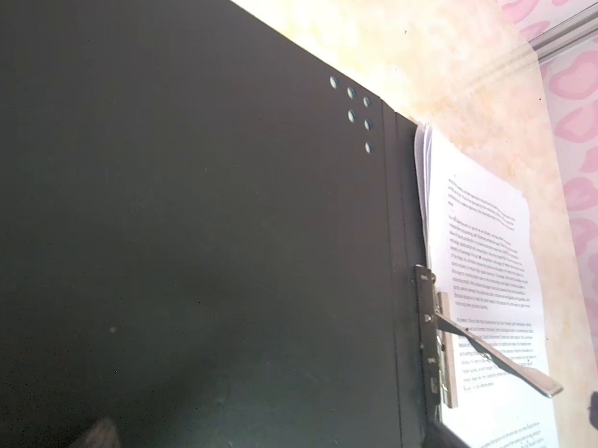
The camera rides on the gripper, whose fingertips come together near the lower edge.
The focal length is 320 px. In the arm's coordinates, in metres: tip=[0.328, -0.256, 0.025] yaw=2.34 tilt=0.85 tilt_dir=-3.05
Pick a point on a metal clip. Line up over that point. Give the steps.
Metal clip: at (436, 336)
Spot straight below the gripper: (216, 415)
Error right in the image: about 0.159 m
Error up in the image: about 0.019 m
Image right, in the arm's axes = (cos(yaw), sin(yaw)) = (cos(2.34), sin(2.34)) = (-0.696, 0.718)
Image up, in the arm's axes = (-sin(yaw), cos(yaw)) = (-0.718, -0.696)
Move = error right * image right + error up * image up = 0.159 * (-0.696, 0.718) + 0.019 * (-0.718, -0.696) = (-0.124, 0.101) m
New position = tip + move = (0.328, -0.256) + (-0.124, 0.101) = (0.204, -0.155) m
Length of the move = sqrt((-0.124)^2 + 0.101^2) = 0.160 m
Lined up already (within 0.02 m)? 0.160 >= 0.02, so no
